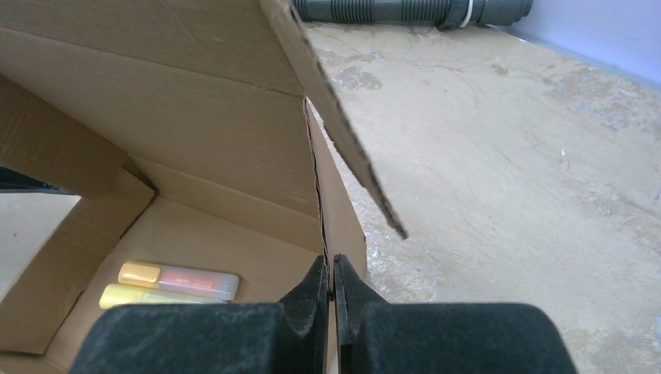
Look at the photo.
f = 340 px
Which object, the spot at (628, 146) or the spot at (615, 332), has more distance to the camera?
the spot at (628, 146)
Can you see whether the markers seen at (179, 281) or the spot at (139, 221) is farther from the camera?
the spot at (139, 221)
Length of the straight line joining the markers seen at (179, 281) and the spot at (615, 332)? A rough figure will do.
37 cm
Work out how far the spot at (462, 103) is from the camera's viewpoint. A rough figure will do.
40 cm
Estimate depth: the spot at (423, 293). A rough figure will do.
30 cm
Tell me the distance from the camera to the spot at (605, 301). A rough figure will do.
28 cm
